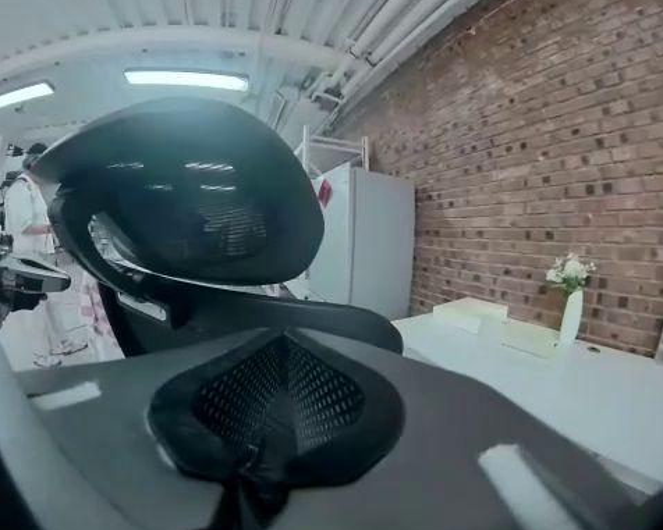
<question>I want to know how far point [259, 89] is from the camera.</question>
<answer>approximately 2.00 m</answer>
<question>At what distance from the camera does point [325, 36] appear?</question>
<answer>approximately 1.26 m</answer>
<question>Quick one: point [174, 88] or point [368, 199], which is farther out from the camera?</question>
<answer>point [174, 88]</answer>
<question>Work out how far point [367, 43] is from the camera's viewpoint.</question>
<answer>approximately 1.05 m</answer>
